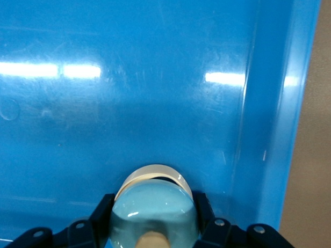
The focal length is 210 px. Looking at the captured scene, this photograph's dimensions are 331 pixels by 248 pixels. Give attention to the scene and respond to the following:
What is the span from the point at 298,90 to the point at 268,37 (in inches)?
1.50

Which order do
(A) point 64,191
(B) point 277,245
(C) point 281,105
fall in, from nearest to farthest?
(B) point 277,245 → (C) point 281,105 → (A) point 64,191

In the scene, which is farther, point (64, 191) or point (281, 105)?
point (64, 191)

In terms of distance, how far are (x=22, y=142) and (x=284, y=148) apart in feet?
0.602

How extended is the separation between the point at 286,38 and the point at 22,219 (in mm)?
229

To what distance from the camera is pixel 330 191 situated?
0.151 meters

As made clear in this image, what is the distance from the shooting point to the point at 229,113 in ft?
0.477

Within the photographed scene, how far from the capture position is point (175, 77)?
145 millimetres

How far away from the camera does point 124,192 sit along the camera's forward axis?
0.128m

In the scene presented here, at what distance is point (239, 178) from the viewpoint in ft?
0.472

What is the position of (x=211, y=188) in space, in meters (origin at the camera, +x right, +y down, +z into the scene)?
(0.034, 0.048, 0.153)

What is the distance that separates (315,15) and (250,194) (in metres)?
0.109

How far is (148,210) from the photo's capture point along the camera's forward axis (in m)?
0.117

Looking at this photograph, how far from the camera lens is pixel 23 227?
0.169 metres

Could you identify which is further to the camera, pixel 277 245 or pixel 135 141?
pixel 135 141

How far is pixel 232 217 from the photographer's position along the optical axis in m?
0.148

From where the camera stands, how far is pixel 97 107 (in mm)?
152

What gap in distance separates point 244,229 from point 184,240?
0.146 ft

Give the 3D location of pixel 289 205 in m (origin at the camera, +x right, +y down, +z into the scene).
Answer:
(0.094, 0.062, 0.154)

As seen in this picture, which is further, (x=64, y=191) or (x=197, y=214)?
(x=64, y=191)

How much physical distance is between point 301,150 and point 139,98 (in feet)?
0.406

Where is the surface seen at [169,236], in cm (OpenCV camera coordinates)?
(0.2, 6.3, 11.6)

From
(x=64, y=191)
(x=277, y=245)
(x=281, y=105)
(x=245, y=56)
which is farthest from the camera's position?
(x=64, y=191)
